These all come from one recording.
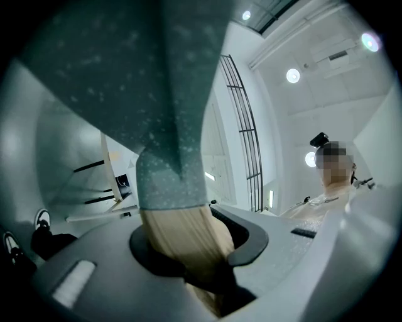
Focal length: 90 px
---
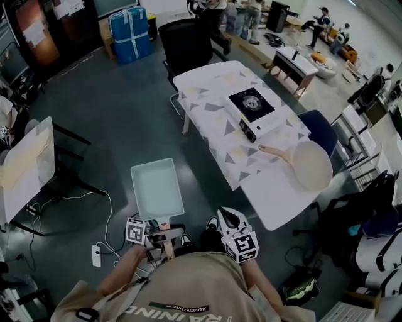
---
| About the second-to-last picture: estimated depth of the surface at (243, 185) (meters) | 2.54 |
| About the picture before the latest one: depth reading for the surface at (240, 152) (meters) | 2.47 |
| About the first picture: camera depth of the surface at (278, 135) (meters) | 3.02 |
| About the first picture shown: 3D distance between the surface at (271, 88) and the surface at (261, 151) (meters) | 2.63 |
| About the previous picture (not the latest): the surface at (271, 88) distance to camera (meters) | 2.68 |
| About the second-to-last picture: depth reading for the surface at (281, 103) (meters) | 2.60 |
